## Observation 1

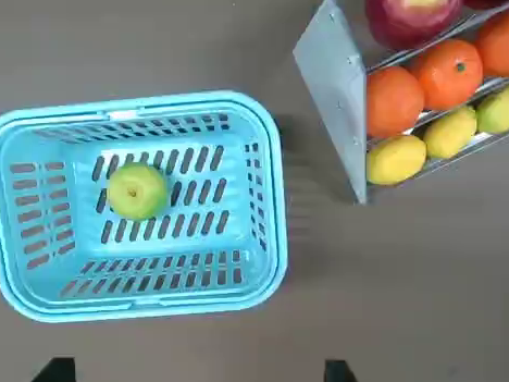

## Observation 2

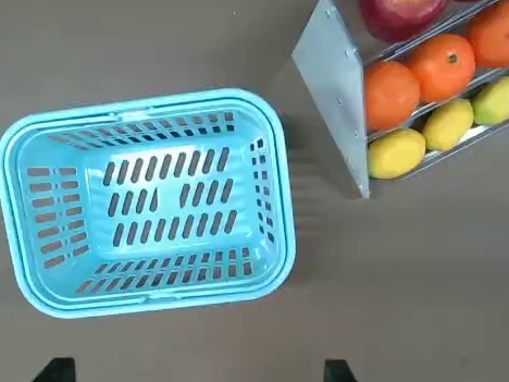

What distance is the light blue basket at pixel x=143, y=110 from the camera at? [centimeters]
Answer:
~45.8 cm
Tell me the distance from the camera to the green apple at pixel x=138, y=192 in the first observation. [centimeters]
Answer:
~55.4 cm
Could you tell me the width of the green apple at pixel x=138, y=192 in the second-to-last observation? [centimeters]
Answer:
~7.7 cm
